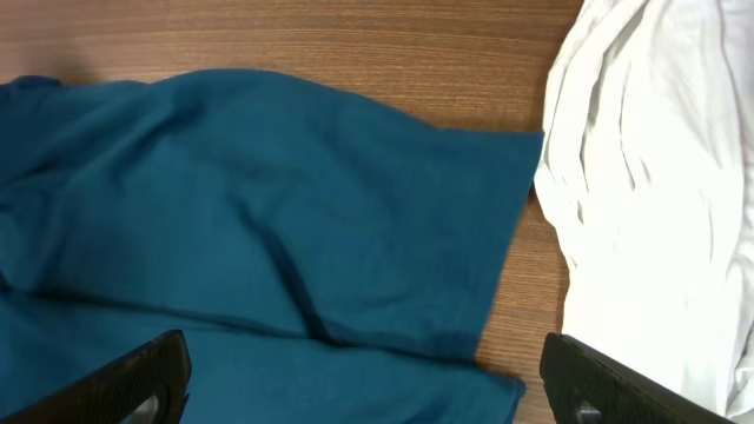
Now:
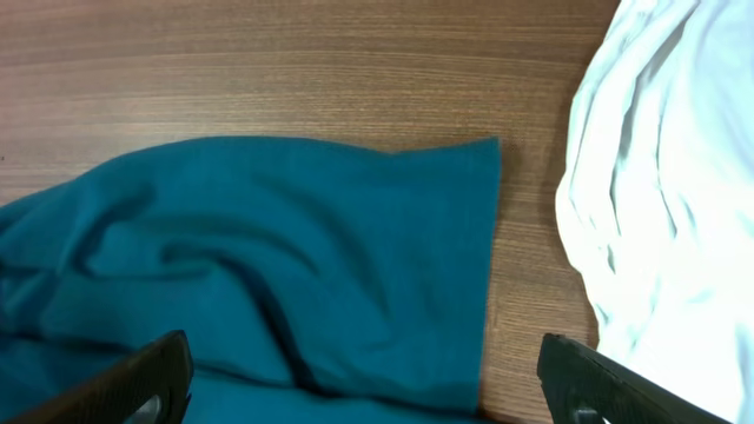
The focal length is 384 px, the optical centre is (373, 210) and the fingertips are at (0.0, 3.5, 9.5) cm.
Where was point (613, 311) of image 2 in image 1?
[581, 259]
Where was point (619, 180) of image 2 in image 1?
[587, 144]
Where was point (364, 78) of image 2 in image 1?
[360, 54]
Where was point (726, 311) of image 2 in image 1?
[669, 262]
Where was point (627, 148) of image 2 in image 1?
[594, 117]
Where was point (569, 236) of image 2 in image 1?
[544, 194]
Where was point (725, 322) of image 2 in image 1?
[666, 271]
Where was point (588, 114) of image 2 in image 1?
[561, 87]
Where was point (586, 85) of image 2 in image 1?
[559, 61]
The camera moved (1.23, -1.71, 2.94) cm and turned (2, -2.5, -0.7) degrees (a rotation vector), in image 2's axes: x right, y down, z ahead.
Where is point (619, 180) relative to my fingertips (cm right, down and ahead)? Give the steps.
In image 1: (587, 144)
Lens distortion: small
With the camera's turn undone = (587, 144) rotated by (-2, 2.5, 0.7) degrees = (609, 159)
Disparity in y = 159 - 180 = -21 px
Pixels from centre = 159 - 210 = -51 px
Depth = (focal length × move down - pixels from centre × move ahead) / disparity = (384 × (-1.71) - (-51) × 2.94) / (-21) = (-656.64 - (-149.94)) / (-21) = -506.7 / (-21) = 24.1 cm
Right of the camera ≈ 15.6 cm
Down from the camera ≈ -1.9 cm
From the fingertips = (right, down, depth) - fingertips = (15.6, -1.9, 24.1) - (0.0, 3.5, 9.5) = (15.6, -5.4, 14.6) cm
Between the fingers? no
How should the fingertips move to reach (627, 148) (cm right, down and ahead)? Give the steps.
In image 1: (594, 117)
Lens distortion: small, but there's too little parallax to triangulate reliably
Depth by eye ≈ 24.7 cm
Right of the camera ≈ 16.6 cm
Down from the camera ≈ -4.0 cm
From the fingertips = (right, down, depth) - fingertips = (16.6, -4.0, 24.7) - (0.0, 3.5, 9.5) = (16.6, -7.5, 15.2) cm
Between the fingers? no
